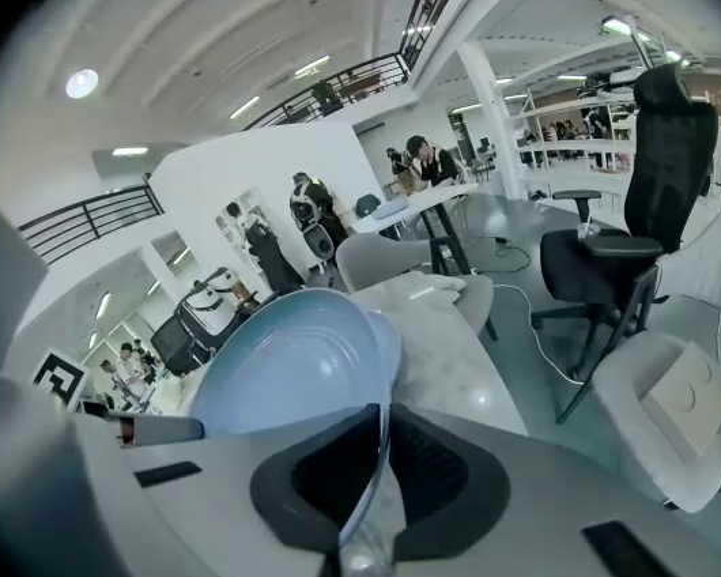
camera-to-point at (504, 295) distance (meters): 1.178
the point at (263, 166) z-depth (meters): 3.130
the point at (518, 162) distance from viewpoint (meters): 2.135
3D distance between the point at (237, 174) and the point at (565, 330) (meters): 4.563
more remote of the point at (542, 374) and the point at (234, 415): point at (542, 374)
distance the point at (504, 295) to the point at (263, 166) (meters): 3.893
